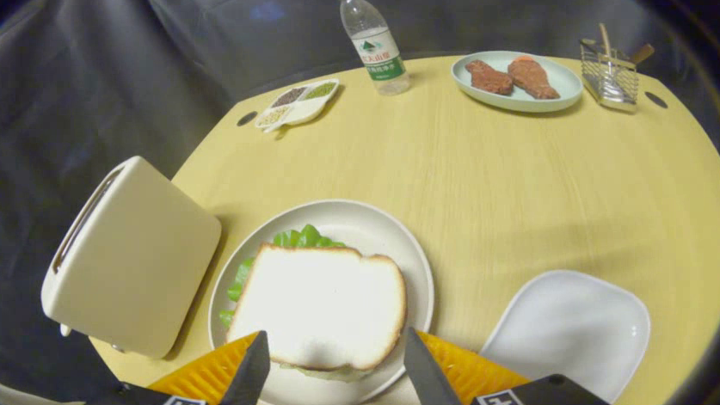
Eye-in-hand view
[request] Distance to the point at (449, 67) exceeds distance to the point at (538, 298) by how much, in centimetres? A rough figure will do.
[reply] Approximately 28 centimeters.
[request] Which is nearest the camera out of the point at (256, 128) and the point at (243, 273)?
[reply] The point at (243, 273).
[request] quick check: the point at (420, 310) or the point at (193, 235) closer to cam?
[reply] The point at (420, 310).
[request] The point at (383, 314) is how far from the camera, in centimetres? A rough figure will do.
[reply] Approximately 18 centimeters.
